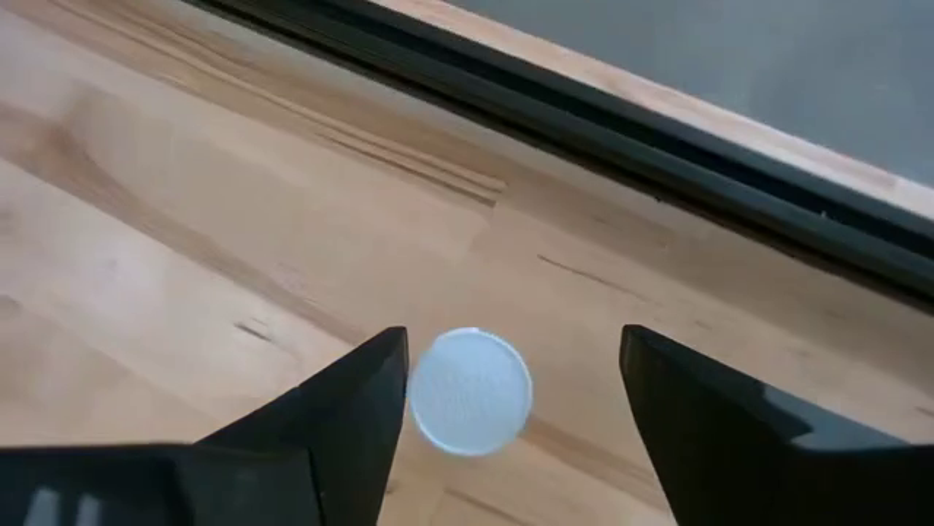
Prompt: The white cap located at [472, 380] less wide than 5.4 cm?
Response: yes

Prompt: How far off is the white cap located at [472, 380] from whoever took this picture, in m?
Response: I'd say 0.10 m.

